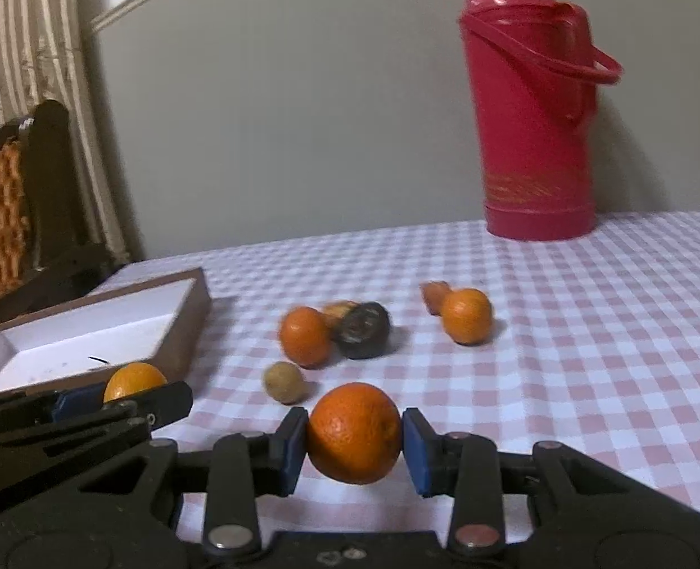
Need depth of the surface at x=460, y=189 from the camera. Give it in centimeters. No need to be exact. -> 59 centimeters
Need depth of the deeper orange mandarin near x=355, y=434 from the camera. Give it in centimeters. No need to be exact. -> 12 centimeters
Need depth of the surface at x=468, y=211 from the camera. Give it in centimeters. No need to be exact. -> 60 centimeters
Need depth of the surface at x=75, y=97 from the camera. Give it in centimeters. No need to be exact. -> 65 centimeters
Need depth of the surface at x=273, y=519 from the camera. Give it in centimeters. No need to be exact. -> 17 centimeters
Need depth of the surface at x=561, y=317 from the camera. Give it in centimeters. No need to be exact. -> 29 centimeters
